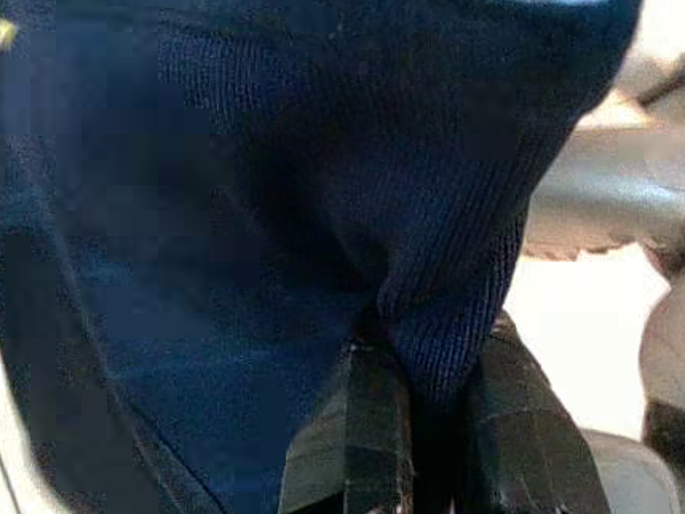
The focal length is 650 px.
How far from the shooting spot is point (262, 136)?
0.281 feet

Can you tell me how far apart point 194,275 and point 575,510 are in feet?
0.265

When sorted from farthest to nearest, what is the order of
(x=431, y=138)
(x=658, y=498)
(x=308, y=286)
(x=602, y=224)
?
1. (x=602, y=224)
2. (x=658, y=498)
3. (x=308, y=286)
4. (x=431, y=138)

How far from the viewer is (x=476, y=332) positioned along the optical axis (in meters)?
0.078

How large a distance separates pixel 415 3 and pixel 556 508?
2.08 inches

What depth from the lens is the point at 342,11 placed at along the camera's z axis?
0.068m

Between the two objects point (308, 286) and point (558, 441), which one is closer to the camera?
point (558, 441)

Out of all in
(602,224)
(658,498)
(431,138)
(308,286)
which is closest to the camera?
(431,138)

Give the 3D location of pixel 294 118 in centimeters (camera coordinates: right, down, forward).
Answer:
(-0.6, -1.7, 8.0)

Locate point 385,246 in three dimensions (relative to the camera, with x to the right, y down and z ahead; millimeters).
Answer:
(5, -1, 81)

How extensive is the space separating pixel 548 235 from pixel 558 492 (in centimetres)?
40.2

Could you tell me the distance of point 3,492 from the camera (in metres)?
0.759

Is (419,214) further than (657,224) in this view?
No

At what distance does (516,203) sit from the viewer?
0.071m

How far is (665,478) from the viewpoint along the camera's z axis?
29.0 centimetres

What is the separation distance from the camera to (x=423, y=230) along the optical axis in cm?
7.3

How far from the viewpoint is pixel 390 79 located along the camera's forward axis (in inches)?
2.66

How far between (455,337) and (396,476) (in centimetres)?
1.8

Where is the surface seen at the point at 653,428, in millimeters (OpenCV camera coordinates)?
(161, 89, 332)

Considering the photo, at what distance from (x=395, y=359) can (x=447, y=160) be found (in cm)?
2.6

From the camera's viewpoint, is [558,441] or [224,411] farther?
[224,411]

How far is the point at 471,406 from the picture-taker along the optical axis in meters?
0.075

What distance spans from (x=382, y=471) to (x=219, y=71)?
0.175ft
